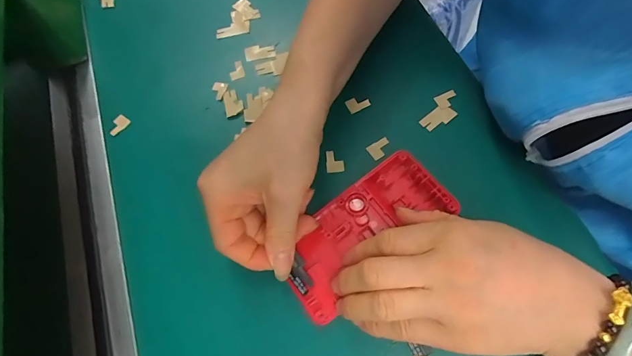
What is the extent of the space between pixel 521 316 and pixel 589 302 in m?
0.035

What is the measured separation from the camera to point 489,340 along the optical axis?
0.196 metres

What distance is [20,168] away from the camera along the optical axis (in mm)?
390

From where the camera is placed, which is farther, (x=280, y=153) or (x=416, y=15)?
(x=416, y=15)

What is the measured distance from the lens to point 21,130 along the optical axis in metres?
0.385

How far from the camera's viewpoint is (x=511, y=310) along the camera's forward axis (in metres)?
0.192

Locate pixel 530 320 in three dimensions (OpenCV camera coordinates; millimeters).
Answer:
(108, 71, 191)

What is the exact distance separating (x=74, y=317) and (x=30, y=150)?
204mm

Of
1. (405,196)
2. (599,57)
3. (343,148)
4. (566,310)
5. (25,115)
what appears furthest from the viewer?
(25,115)

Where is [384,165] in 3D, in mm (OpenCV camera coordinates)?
(51, -9, 281)

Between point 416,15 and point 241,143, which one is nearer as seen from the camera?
point 241,143

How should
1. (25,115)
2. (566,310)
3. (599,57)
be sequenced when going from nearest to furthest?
1. (566,310)
2. (599,57)
3. (25,115)

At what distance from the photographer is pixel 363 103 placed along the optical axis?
31.2cm

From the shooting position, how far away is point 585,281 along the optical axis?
194mm

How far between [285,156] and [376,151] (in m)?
0.095

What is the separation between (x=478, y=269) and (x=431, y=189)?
78mm

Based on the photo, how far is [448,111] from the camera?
0.301 metres

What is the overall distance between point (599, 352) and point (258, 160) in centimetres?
19.9

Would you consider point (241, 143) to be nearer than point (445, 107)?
Yes

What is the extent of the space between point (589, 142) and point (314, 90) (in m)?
0.156

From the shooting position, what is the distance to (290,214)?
0.760 feet

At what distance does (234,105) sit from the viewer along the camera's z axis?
1.065 feet

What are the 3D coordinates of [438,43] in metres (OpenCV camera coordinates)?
(0.105, -0.115, 0.319)
